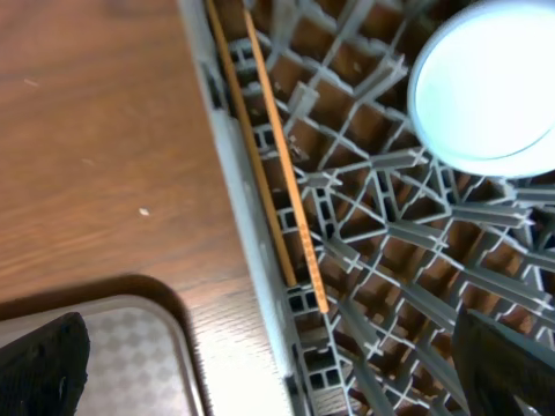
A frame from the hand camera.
The range from the camera to the chopsticks at [286, 163] is 0.287 metres.
The actual distance between the light-blue bowl at [519, 81] and the chopsticks at [286, 163] is close to 0.152 metres.
Along the camera's viewing axis, the light-blue bowl at [519, 81] is 0.208 metres out.
Relative to the camera, pixel [470, 59] sits at a depth of 0.221 metres.
